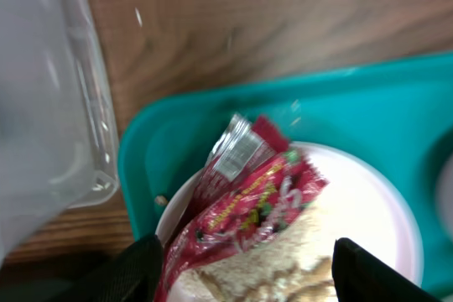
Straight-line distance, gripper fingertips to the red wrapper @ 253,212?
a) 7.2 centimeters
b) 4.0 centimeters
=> a
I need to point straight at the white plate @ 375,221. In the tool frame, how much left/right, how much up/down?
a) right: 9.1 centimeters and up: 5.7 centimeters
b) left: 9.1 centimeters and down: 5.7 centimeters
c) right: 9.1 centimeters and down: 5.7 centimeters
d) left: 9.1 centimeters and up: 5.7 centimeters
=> c
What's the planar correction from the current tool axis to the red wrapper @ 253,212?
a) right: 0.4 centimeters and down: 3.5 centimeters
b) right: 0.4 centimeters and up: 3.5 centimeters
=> a
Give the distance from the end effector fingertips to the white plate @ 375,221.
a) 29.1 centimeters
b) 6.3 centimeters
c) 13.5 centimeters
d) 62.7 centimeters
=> c
